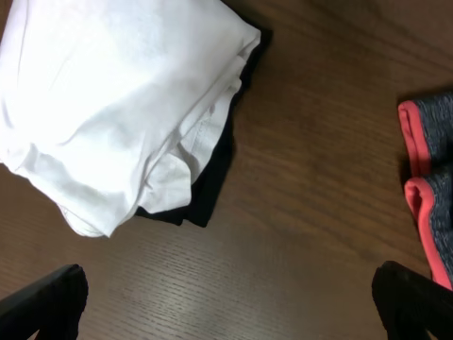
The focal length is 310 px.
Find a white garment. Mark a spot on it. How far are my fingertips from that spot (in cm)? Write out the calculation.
Where the fingertips would meet: pixel (228, 279), depth ≈ 9.5 cm
White garment: pixel (91, 107), depth ≈ 22.0 cm
Ahead = object depth - fingertip depth = 22.0 - 9.5 = 12.5 cm
Right of the fingertips ≈ -10.0 cm
Down from the fingertips ≈ -7.9 cm
Distance = sqrt(ahead^2 + right^2 + down^2) = sqrt(12.5^2 + (-10.0)^2 + (-7.9)^2) = 17.9 cm
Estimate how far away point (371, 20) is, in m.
0.298
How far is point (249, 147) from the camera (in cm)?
29.9
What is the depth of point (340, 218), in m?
0.294
